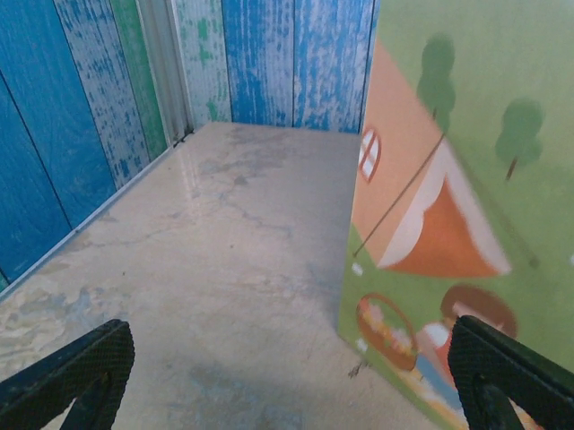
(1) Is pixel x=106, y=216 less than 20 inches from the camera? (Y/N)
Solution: Y.
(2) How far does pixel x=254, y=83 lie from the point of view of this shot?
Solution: 491 millimetres.
